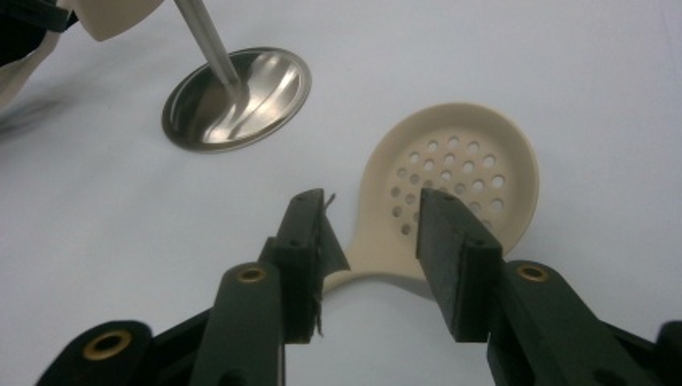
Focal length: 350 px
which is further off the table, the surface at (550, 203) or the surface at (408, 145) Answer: the surface at (408, 145)
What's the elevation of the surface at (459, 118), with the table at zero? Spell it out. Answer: five centimetres
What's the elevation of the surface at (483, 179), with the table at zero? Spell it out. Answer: four centimetres
